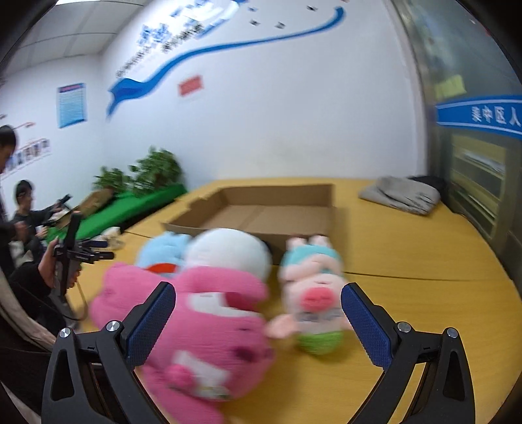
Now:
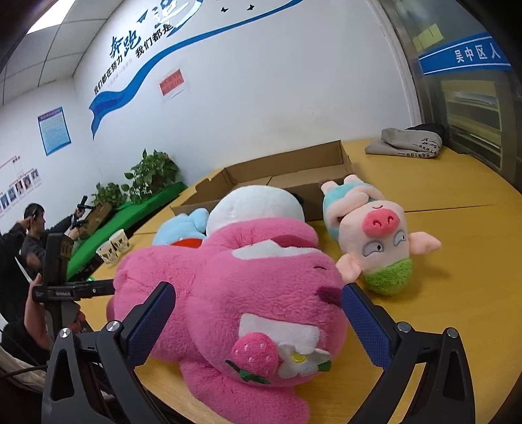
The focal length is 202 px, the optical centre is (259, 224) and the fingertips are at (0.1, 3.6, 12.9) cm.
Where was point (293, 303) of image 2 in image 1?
[213, 352]
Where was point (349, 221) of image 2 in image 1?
[293, 289]
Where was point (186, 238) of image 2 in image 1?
[164, 262]
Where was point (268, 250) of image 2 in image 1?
[211, 307]
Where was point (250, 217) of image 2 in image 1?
[217, 263]
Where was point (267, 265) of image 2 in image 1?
[205, 319]
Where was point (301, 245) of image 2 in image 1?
[240, 306]
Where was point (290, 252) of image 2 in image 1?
[225, 313]
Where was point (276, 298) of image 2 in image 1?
[204, 346]
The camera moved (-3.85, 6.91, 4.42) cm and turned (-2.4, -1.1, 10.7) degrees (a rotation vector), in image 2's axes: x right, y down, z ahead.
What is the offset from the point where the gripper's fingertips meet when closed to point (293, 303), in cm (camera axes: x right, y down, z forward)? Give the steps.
In image 1: (213, 352)
Lens distortion: too large to triangulate
Depth ≈ 12.5 cm
Right of the camera ≈ 2.3 cm
Down from the camera ≈ 5.2 cm
From the fingertips = (right, down, depth) − fingertips = (2.3, 5.2, 12.5) − (0.1, 3.6, 12.9) = (2.2, 1.6, -0.4) cm
Between the fingers? maybe
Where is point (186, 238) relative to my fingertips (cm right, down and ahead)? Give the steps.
In image 1: (164, 262)
Lens distortion: too large to triangulate
Depth ≈ 32.5 cm
Right of the camera ≈ -12.4 cm
Down from the camera ≈ 2.3 cm
From the fingertips = (right, down, depth) − fingertips = (-12.4, 2.3, 32.5) − (0.1, 3.6, 12.9) = (-12.5, -1.3, 19.6) cm
Between the fingers? no
